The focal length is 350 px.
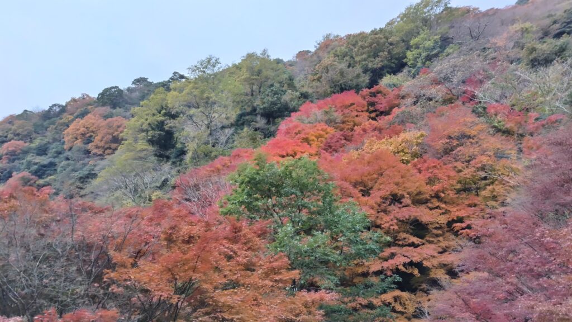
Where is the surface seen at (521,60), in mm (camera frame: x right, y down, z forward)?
(16419, -6992, 24109)

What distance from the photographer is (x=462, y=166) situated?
14406 millimetres

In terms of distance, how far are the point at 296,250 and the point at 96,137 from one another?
124 feet

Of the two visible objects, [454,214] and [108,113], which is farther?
[108,113]

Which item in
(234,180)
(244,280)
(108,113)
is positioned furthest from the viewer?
(108,113)

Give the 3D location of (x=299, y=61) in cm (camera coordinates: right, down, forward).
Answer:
(198, -1432, 4994)

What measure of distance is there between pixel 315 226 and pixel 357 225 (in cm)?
130

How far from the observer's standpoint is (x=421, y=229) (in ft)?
45.1

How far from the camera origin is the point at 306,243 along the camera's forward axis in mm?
9195

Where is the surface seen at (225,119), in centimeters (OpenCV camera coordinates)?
(-516, -358, 2970)

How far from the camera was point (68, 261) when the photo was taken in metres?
7.20

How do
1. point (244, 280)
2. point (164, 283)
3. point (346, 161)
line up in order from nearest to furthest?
point (164, 283)
point (244, 280)
point (346, 161)

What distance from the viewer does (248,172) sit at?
10359 millimetres

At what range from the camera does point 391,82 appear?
29609mm

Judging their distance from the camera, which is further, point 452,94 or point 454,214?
point 452,94

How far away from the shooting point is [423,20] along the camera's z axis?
3616 centimetres

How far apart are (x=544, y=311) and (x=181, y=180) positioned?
16.5m

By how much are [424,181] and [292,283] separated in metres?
7.08

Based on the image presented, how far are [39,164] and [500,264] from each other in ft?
150

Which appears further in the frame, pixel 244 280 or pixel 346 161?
pixel 346 161

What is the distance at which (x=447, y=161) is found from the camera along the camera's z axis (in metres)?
15.1

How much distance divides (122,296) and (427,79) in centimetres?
2332

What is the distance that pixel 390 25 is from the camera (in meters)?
37.9
